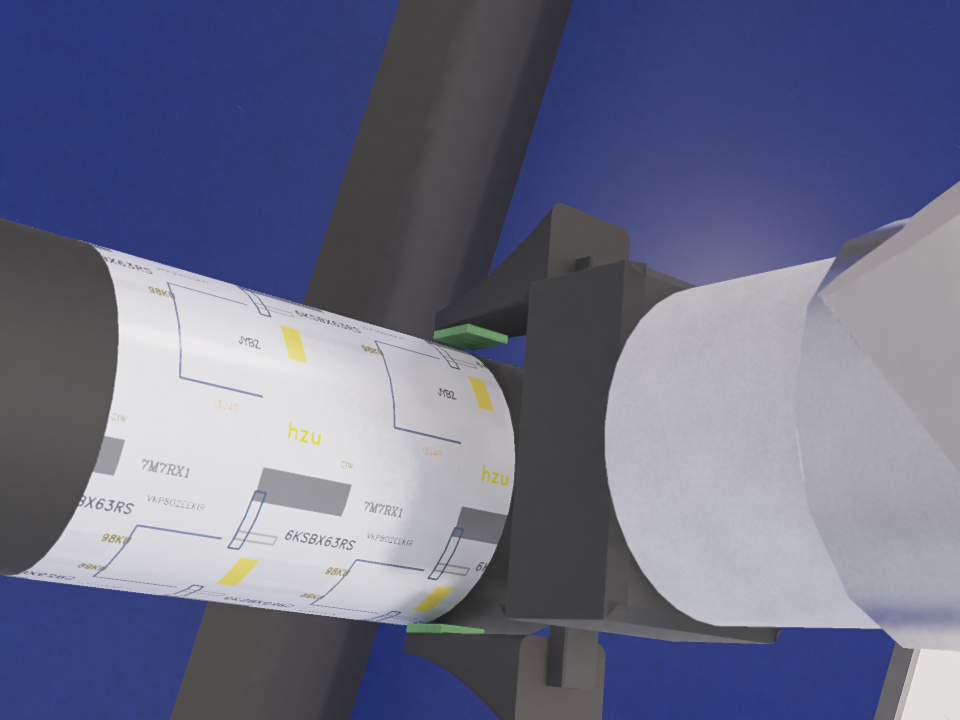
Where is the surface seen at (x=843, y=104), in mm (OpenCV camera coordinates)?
(394, -277, 1522)

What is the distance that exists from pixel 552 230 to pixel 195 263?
1.21 meters

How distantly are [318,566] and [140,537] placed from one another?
4.6 cm

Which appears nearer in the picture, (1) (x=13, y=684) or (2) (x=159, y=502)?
(2) (x=159, y=502)

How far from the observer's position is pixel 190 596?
32.8 centimetres

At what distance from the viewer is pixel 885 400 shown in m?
0.23

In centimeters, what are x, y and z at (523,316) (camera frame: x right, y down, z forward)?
(1.1, -1.1, 36.0)

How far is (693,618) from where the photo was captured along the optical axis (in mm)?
296

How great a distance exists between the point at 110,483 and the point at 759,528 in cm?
13.1

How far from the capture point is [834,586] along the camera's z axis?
0.25 metres

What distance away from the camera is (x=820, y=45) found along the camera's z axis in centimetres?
152.6

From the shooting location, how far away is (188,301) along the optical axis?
0.31 meters

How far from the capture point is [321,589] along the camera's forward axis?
33.5cm

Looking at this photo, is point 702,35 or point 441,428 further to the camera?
point 702,35

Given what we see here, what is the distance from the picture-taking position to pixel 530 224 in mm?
1511

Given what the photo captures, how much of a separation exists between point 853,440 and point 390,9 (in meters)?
1.36

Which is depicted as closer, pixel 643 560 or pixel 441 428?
pixel 643 560

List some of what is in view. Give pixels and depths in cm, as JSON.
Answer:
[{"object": "bottle", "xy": [245, 446], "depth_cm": 30.4}]
